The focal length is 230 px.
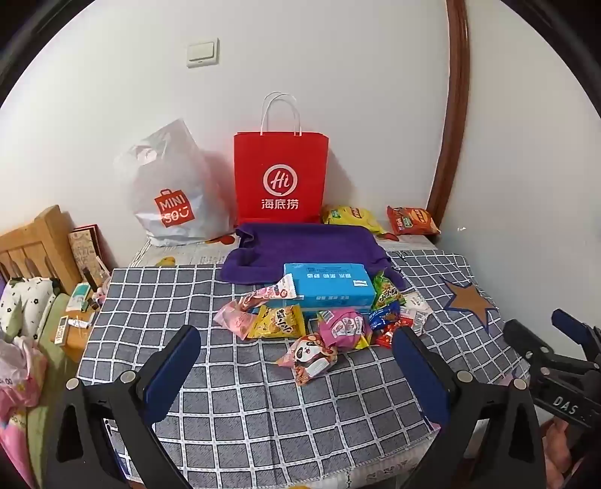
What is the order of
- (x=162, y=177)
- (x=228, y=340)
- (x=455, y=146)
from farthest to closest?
(x=455, y=146) → (x=162, y=177) → (x=228, y=340)

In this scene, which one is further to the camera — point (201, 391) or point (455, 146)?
point (455, 146)

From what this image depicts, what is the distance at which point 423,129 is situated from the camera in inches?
23.37

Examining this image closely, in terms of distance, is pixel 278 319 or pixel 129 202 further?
pixel 129 202

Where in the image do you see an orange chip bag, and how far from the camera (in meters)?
(411,220), 0.695 meters

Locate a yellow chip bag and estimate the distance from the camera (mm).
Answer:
(353, 218), 659 mm

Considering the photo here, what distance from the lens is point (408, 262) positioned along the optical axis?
0.545 metres

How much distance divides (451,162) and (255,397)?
0.868 m

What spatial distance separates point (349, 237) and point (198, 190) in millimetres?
405

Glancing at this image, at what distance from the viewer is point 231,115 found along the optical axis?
513mm

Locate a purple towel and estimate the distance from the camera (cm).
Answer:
(308, 248), 57.3 cm

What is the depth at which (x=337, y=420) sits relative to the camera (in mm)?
243

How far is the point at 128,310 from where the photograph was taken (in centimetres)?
35.8

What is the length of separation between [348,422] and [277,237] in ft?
1.537

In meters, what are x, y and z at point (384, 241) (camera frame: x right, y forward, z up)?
(0.257, 0.639, 0.056)

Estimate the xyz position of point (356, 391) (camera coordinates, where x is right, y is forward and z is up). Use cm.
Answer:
(8.4, 27.9, -18.2)

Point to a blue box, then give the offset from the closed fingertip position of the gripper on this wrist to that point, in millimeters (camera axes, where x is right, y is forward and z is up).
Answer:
(326, 287), offset (51, 248, -10)

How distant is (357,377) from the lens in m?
0.294

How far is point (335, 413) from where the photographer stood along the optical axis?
0.828 ft

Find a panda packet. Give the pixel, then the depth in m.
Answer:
[311,357], 0.270 m

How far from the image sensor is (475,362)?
293 millimetres

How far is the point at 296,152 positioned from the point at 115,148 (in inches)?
21.97

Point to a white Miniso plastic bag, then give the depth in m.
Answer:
(172,192), 0.471 m
